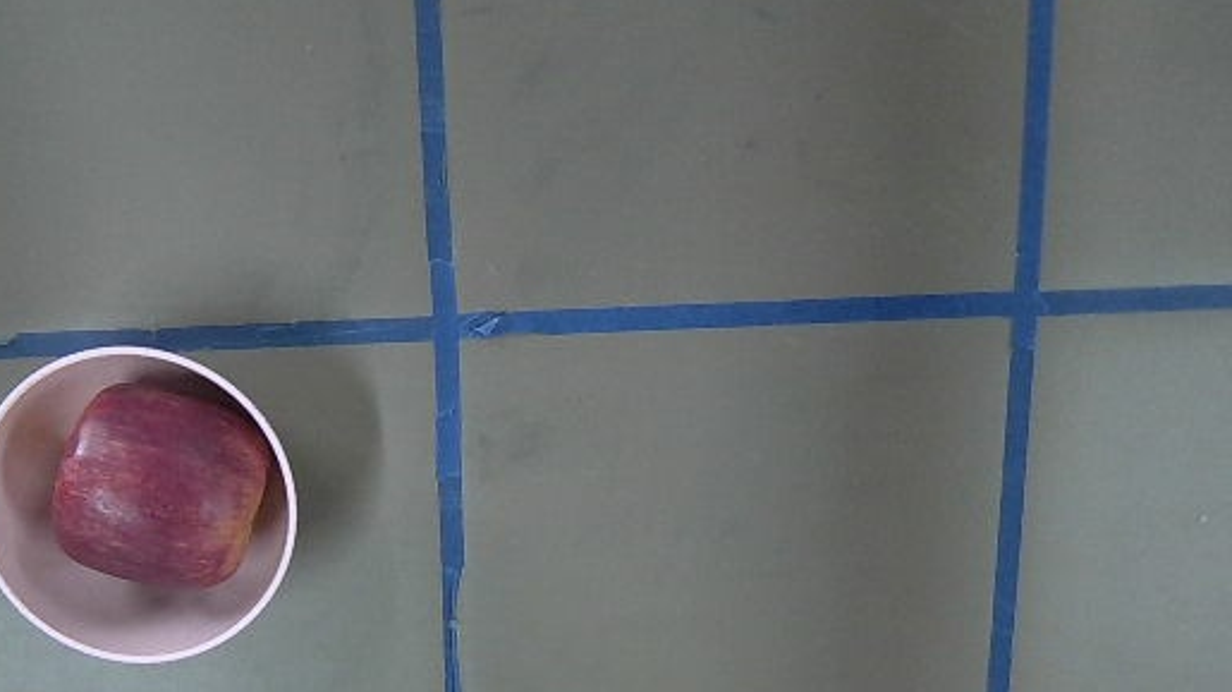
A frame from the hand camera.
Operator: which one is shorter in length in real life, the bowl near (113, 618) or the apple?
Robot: The apple
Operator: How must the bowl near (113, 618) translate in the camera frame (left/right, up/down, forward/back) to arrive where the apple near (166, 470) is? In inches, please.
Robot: 1.2 in to the right, then 2.2 in up, then 1.4 in back
